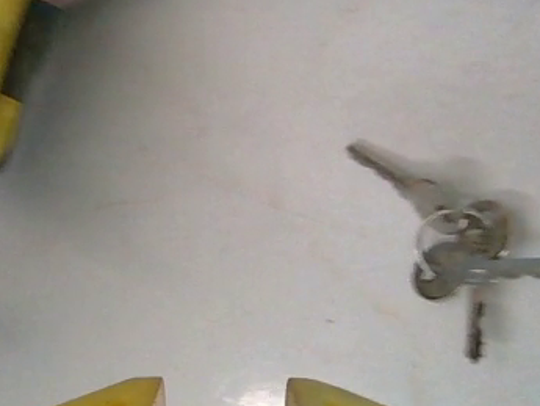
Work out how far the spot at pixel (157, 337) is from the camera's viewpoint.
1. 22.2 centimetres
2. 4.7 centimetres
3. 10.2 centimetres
1
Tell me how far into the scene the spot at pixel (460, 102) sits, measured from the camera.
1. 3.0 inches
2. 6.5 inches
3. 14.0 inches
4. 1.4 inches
2
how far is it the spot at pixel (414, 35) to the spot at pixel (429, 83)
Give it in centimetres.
1.4 centimetres
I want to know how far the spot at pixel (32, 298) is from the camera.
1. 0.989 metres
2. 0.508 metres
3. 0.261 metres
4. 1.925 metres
3
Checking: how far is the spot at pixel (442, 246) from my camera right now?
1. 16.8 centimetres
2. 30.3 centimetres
1
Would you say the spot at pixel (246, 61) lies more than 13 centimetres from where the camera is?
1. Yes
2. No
1
